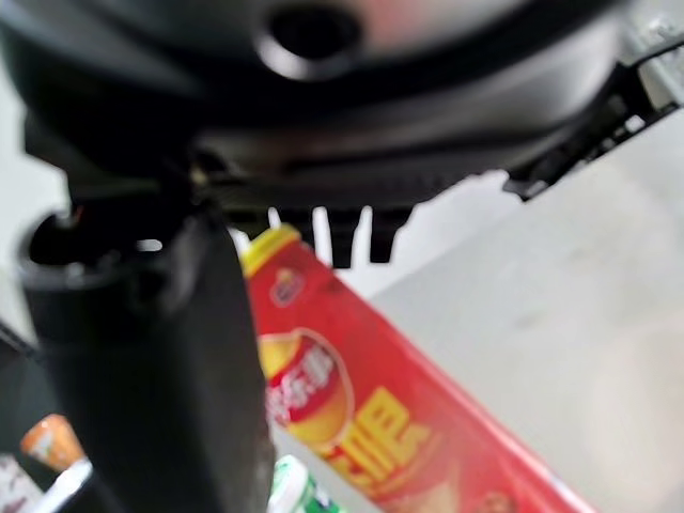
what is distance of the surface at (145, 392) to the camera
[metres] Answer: The depth is 0.056 m.
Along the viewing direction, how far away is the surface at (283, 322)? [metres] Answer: About 0.111 m.
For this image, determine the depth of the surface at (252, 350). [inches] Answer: It's roughly 3.0 in from the lens.
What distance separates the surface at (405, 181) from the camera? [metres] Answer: It's roughly 0.063 m from the lens.
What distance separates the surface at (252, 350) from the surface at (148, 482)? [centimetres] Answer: Around 3.0 cm.
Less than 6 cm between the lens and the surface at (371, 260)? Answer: no
